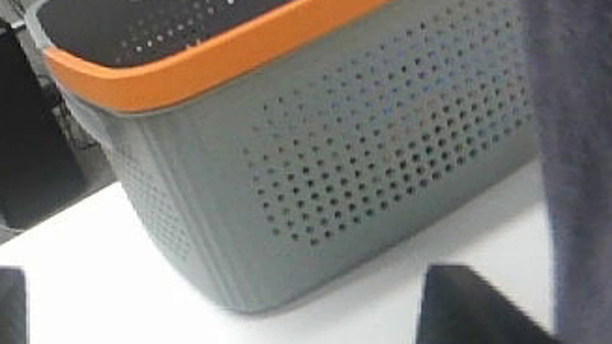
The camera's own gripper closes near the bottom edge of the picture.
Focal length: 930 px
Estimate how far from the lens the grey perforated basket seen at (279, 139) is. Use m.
Around 0.502 m

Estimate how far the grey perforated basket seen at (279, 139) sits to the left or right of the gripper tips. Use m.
0.040 m to the right

